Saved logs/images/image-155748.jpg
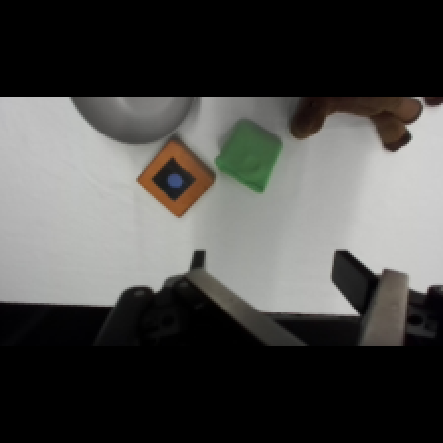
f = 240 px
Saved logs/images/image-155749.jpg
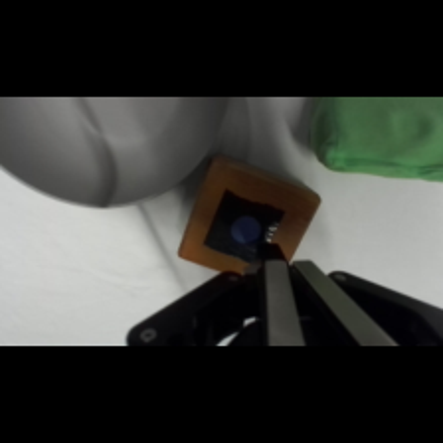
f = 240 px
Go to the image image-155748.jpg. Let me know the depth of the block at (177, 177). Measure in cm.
37.9 cm
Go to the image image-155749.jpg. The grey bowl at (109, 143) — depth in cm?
20.3 cm
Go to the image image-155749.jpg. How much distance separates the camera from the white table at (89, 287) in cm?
25.7 cm
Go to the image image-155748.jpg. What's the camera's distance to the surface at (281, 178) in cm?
40.9 cm
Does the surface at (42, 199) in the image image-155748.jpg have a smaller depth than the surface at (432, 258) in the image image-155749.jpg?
no
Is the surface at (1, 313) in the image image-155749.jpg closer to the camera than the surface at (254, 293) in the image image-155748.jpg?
yes
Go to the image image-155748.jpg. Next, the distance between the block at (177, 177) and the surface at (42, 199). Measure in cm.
26.4 cm
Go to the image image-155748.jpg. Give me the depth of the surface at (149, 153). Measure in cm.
40.1 cm
